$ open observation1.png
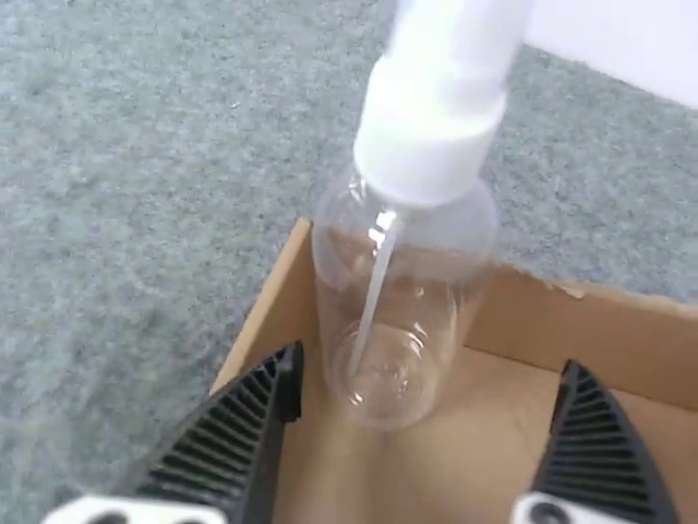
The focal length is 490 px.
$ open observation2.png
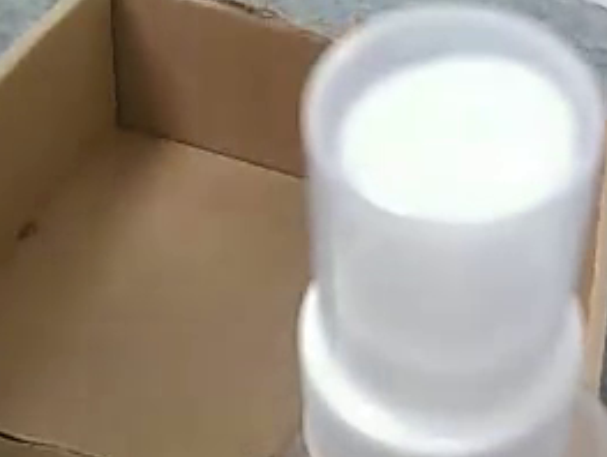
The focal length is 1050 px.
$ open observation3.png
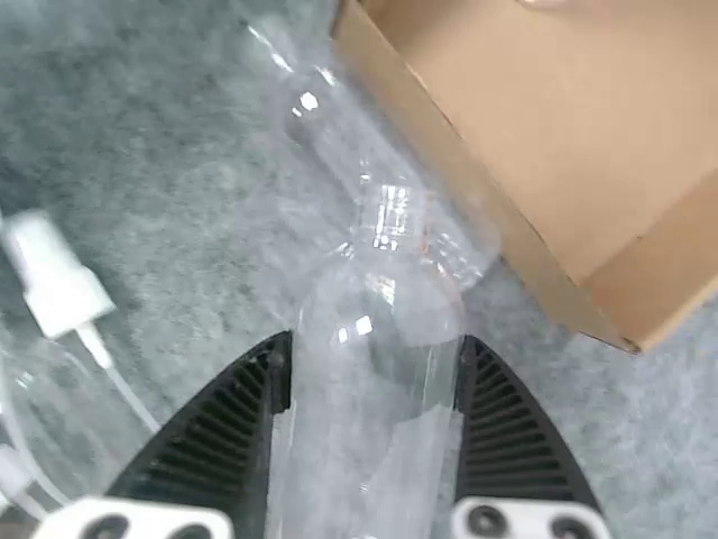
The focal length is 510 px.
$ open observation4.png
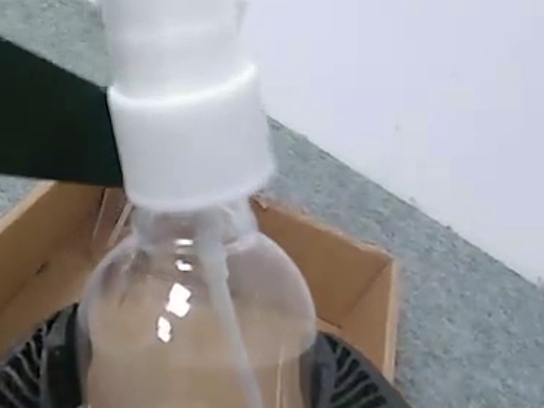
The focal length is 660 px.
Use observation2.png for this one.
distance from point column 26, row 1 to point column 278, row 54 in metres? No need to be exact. 0.12 m
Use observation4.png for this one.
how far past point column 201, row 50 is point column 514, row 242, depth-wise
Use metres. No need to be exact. 0.39 m
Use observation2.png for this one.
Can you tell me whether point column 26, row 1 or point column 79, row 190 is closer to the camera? point column 79, row 190
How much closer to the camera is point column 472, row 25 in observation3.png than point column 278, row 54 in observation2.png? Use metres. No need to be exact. 0.12 m
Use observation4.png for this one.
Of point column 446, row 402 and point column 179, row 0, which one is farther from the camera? point column 446, row 402
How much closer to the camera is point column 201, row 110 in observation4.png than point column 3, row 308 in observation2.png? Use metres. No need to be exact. 0.20 m
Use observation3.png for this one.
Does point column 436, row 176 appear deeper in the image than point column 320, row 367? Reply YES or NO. YES
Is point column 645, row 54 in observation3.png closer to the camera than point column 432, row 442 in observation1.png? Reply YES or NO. NO
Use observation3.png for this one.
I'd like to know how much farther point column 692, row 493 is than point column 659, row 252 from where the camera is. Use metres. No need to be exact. 0.06 m
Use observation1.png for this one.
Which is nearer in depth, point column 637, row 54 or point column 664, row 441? point column 664, row 441
